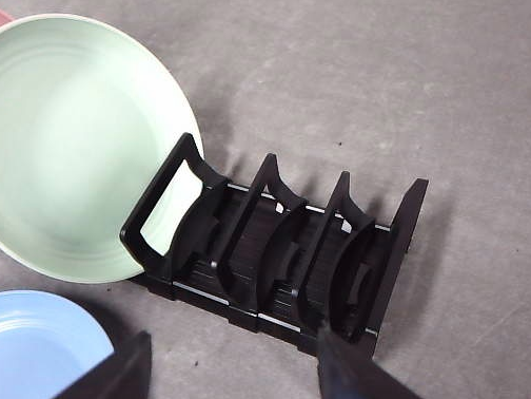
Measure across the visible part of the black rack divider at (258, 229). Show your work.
True size ≈ 18.2 cm
Edge pixels: (145, 192), (397, 276)
Size in the image = √((397 − 145)² + (276 − 192)²) = 266 px
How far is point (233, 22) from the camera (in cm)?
56.7
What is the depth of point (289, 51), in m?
0.525
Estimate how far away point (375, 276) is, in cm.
32.7
